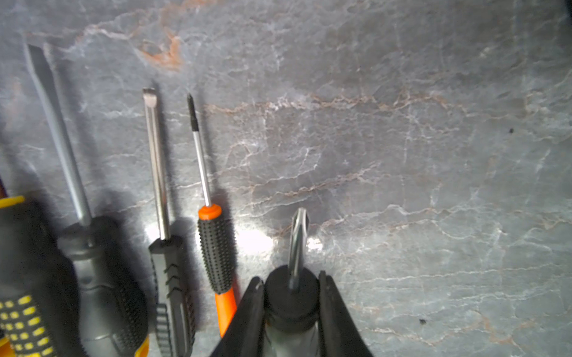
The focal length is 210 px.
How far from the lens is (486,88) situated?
3.69 inches

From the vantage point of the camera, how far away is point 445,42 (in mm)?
88

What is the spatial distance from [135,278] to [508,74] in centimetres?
21.8

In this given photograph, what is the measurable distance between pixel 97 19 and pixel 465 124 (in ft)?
0.56

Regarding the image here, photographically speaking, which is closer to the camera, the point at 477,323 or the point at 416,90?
the point at 416,90

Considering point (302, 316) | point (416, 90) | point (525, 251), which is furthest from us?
point (525, 251)

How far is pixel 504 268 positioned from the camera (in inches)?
4.84

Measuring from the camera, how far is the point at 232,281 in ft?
0.38

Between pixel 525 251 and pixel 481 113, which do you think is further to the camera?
pixel 525 251

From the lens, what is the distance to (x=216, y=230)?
0.10 meters

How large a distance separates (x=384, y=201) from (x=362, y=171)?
21 mm

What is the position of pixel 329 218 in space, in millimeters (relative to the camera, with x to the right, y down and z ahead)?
(24, 20, 113)

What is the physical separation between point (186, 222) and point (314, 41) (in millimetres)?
106

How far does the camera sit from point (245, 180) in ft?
0.35

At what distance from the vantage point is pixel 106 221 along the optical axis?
106 millimetres

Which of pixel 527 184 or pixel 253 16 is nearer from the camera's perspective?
pixel 253 16

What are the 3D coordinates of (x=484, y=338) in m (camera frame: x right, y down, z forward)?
(0.135, 0.101, 0.140)

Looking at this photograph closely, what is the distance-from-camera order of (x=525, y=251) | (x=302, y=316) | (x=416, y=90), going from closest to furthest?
(x=302, y=316) < (x=416, y=90) < (x=525, y=251)

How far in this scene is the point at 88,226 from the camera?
101mm

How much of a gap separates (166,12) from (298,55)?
57 mm

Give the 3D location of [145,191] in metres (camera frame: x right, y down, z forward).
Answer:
(-0.073, 0.006, 0.108)

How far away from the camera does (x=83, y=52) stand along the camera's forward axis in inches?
3.51

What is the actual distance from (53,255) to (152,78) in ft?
0.34
